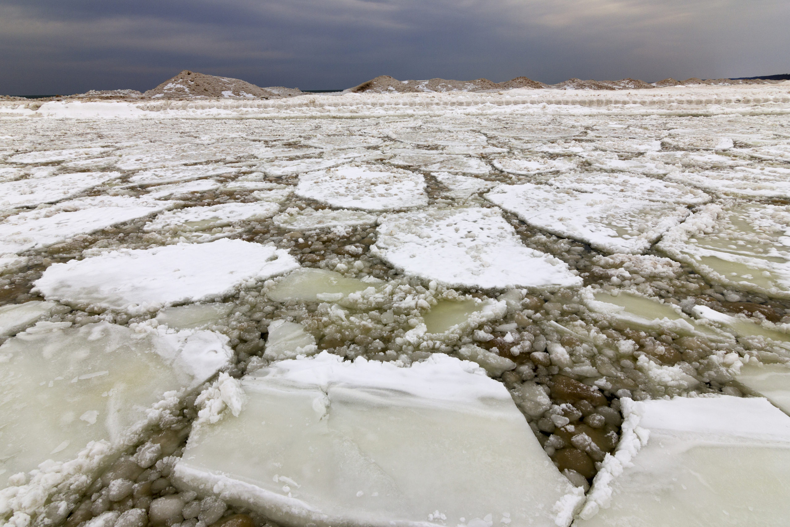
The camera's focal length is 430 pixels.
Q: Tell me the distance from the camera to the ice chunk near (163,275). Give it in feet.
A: 11.1 ft
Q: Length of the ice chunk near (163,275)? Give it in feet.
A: 6.7 ft
